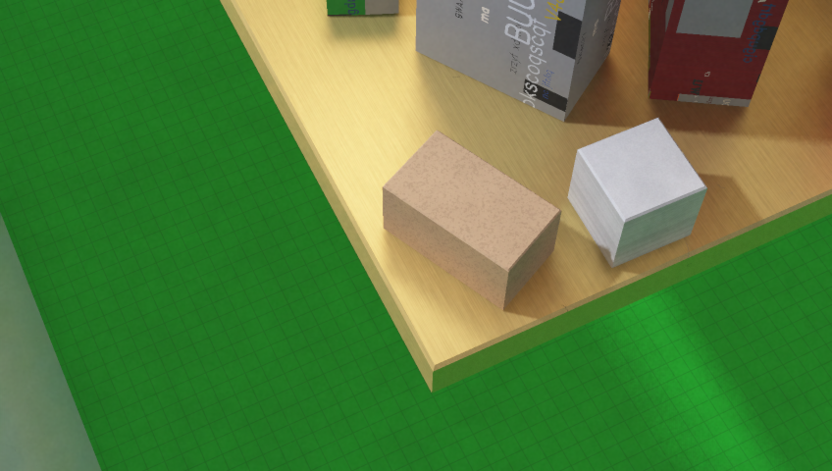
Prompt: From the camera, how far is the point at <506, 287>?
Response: 651 mm

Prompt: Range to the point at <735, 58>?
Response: 702 mm

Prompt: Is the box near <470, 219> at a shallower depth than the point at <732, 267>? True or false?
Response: True

